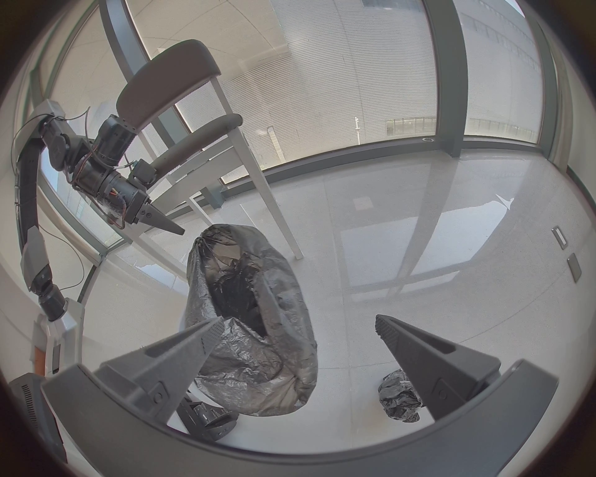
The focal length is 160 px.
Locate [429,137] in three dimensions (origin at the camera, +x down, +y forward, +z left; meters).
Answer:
(-0.593, 0.679, -0.783)

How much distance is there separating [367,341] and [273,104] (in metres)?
1.034

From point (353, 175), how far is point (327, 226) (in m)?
0.351

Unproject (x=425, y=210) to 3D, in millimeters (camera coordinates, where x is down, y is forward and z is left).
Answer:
(-101, 484, -469)

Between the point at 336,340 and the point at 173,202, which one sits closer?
the point at 173,202

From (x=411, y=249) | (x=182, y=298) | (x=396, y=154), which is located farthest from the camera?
(x=396, y=154)

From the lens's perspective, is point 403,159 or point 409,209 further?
point 403,159

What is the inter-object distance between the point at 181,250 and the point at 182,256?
0.059m

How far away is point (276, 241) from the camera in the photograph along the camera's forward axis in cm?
62.9

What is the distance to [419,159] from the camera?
2.209 feet

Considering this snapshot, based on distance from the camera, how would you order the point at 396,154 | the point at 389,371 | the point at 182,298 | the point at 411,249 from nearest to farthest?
the point at 389,371
the point at 411,249
the point at 182,298
the point at 396,154

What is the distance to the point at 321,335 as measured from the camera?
0.372 m

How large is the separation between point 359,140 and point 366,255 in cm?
70.6

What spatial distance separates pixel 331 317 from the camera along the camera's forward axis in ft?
1.290

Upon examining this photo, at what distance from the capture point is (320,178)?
0.813m

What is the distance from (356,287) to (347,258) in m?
0.097

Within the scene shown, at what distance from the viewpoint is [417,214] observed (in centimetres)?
48.7

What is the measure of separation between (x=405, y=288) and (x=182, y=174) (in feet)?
2.810

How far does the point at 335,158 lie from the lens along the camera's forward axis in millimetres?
810

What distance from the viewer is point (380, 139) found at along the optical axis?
2.544ft

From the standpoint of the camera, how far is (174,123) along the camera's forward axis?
0.613 m

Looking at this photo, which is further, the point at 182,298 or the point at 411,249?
the point at 182,298

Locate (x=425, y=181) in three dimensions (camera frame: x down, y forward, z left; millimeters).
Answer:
(-251, 568, -567)
